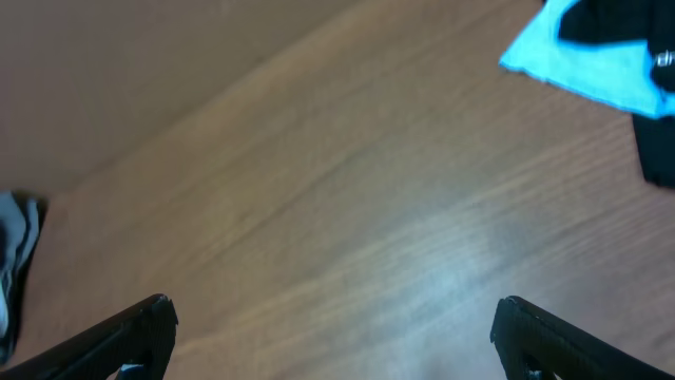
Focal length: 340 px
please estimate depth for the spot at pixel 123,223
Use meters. 0.527m.
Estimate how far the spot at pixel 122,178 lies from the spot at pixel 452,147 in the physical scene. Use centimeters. Best guess: 53.2cm.
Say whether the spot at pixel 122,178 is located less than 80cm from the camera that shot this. Yep.
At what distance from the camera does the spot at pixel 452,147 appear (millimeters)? It's about 374mm away.
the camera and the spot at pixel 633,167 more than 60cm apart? Nope.
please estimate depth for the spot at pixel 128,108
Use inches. I'd estimate 21.3in.
